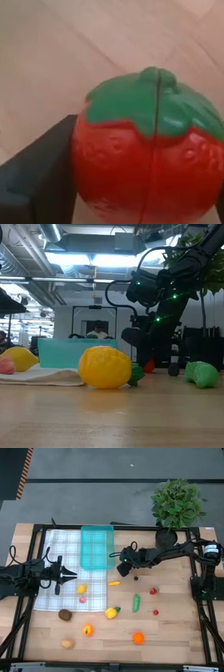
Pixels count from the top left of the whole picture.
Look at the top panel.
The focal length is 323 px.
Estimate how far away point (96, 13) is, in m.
0.123
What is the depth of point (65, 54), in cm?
12.0
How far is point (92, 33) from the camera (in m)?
0.121
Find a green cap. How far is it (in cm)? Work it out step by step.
Pixel: (134, 103)
Opposite edges: (87, 99), (213, 106)
Apparent size = √((213 − 87)² + (106 − 99)²) = 126 px
Real size ≈ 3.4 cm
Depth = focal length × real size ÷ apparent size = 323 × 3.4 ÷ 126 = 8.7 cm
